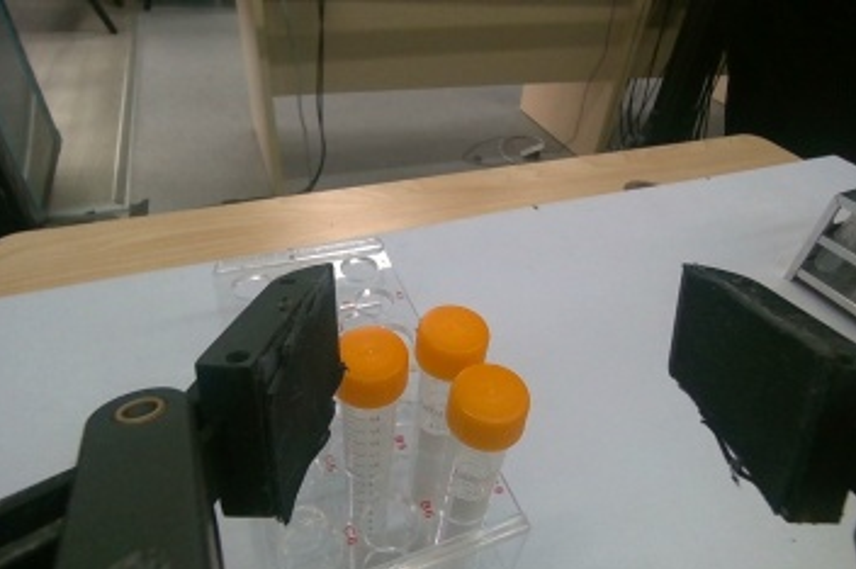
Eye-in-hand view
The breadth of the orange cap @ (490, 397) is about 2.0 centimetres.
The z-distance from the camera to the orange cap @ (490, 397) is 13.4 centimetres.
